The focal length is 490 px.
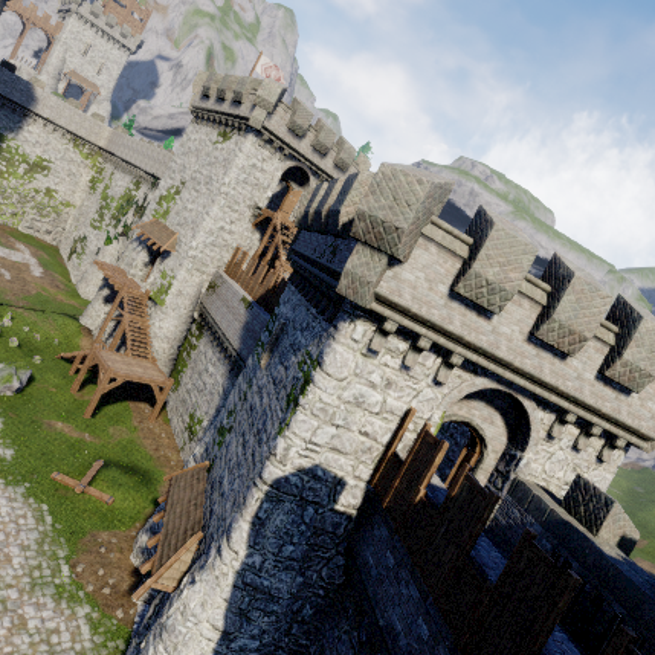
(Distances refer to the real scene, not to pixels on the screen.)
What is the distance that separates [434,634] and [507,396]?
22.8ft

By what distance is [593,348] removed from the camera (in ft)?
41.6

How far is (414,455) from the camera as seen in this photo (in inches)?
445

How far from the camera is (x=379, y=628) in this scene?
10.5 metres

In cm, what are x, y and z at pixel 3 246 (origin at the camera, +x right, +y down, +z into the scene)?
(-3217, -831, 5055)

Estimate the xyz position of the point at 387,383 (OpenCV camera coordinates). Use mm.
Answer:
(1531, 1370, 12242)

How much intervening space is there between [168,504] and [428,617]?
36.6 feet

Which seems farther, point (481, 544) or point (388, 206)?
point (388, 206)

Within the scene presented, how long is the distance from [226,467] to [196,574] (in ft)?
11.4

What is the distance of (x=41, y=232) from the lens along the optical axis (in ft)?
194

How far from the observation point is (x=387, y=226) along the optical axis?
1062 cm

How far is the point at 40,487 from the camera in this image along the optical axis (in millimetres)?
22558

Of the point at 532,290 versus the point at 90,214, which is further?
the point at 90,214

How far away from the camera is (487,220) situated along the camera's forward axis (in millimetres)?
11151

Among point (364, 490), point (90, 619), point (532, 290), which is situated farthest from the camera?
point (90, 619)

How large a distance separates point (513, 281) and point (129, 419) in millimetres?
26629

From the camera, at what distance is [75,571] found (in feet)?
63.2

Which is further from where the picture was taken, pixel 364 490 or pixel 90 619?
pixel 90 619

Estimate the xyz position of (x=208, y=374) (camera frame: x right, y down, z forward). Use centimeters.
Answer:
(-726, 281, 3097)

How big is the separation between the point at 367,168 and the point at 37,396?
91.6ft

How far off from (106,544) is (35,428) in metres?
8.60

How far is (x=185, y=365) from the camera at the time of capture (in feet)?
115

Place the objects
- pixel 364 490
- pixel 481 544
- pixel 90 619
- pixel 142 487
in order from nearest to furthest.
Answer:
pixel 481 544 < pixel 364 490 < pixel 90 619 < pixel 142 487
